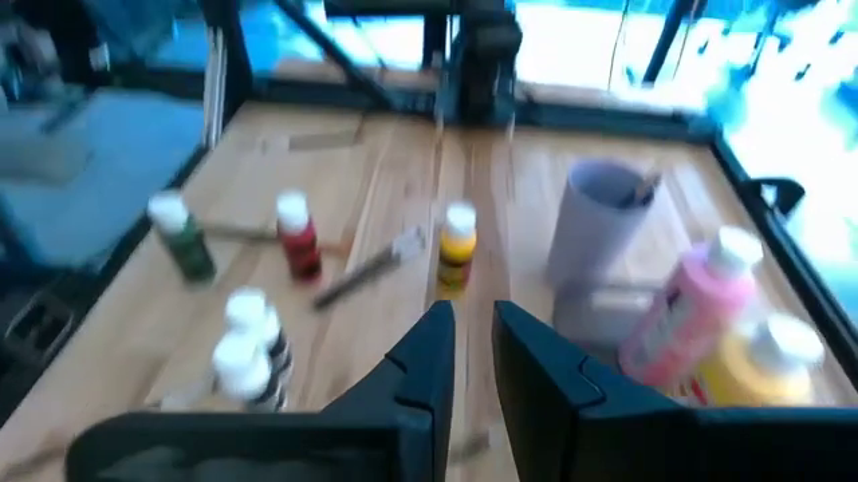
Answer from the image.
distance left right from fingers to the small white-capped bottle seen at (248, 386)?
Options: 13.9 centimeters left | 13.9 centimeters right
13.9 centimeters left
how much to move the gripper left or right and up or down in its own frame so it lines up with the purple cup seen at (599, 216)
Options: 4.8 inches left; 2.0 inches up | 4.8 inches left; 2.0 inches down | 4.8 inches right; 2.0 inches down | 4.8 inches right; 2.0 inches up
4.8 inches right; 2.0 inches down
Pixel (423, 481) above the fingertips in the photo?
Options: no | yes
no
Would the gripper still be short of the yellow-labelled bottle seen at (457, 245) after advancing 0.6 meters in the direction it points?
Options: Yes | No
No
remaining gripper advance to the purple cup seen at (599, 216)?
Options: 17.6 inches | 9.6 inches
9.6 inches
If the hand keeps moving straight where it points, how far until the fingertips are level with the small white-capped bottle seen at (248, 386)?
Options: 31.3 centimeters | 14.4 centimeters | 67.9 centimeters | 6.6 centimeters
14.4 centimeters
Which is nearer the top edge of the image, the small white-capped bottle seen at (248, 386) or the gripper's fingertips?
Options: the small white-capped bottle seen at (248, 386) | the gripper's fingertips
the gripper's fingertips
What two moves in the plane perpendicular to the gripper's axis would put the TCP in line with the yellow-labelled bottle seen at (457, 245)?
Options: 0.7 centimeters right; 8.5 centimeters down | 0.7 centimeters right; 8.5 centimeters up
0.7 centimeters right; 8.5 centimeters down
